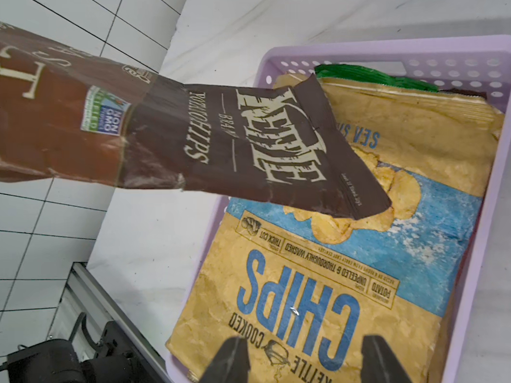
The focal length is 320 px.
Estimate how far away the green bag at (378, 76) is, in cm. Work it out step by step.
Physical span ~ 11.4 cm
Opposite edges: (314, 68), (430, 83)
Span in the image = sqrt((430 - 314)**2 + (83 - 68)**2) = 117 px
Depth = focal length * physical span / span in the image = 320 * 11.4 / 117 = 31.2 cm
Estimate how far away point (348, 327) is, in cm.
24.4
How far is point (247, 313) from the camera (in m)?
0.29
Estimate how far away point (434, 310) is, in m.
0.22
